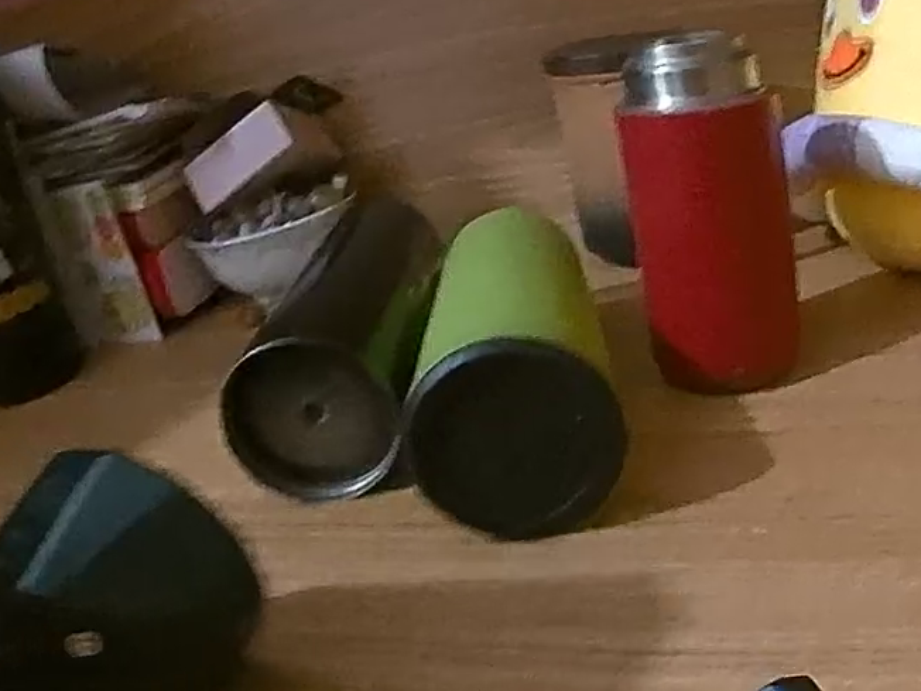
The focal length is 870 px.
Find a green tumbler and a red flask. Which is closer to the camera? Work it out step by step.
Green tumbler: at (510, 413), depth: about 24.6 cm
Red flask: at (706, 182), depth: about 27.1 cm
Comparison: 24.6 < 27.1
Closer: green tumbler
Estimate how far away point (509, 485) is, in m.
0.257
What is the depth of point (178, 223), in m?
0.529
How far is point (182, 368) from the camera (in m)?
0.483
